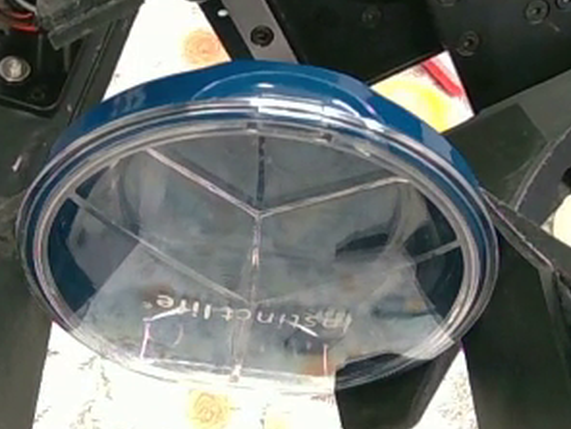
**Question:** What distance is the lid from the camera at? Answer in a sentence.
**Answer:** The range from the camera to the lid is 4.3 in.

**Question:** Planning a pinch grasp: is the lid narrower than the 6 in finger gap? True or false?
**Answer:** true

